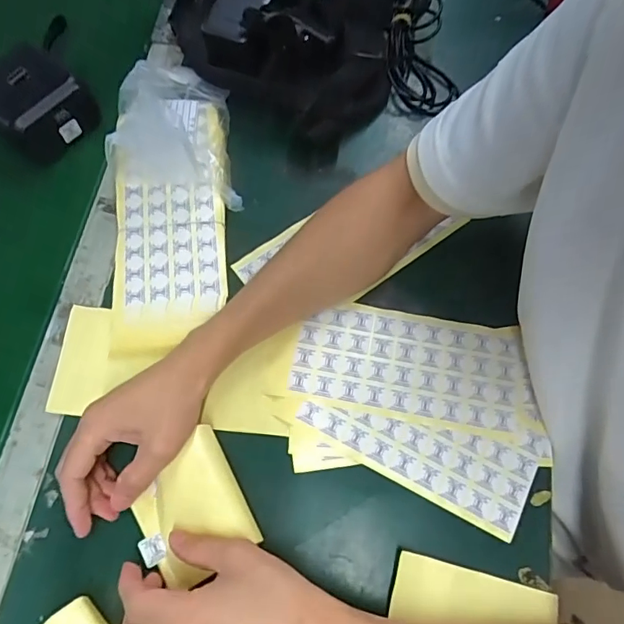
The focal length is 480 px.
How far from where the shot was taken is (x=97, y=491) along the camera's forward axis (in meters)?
0.353

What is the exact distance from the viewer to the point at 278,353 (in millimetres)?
412

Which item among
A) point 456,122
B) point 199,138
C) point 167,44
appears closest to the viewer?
point 456,122

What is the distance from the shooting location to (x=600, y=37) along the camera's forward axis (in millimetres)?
236

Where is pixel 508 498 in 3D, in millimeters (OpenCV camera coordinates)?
(152, 144, 366)

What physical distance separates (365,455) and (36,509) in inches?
10.12

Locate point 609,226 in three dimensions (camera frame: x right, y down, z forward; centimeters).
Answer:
(16.5, -4.7, 26.5)

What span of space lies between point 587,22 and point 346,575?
1.229 ft

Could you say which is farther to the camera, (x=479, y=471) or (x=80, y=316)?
(x=80, y=316)

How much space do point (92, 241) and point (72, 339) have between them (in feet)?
0.320

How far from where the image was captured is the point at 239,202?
455 millimetres

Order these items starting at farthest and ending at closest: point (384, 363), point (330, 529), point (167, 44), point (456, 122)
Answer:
point (167, 44), point (384, 363), point (330, 529), point (456, 122)

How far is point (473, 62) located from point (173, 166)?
14.80 inches

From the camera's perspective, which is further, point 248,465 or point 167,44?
point 167,44

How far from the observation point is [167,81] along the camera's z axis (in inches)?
18.89

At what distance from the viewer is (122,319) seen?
0.412 meters

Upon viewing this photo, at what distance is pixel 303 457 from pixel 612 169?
11.14 inches

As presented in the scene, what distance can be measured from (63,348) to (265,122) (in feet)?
0.916

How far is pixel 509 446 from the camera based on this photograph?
0.378 metres

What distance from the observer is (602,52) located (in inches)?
9.37

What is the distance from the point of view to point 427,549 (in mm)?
356

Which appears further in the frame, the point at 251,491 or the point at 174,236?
the point at 174,236

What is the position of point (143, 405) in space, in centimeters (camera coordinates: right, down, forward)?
(-11.7, 6.6, 33.6)
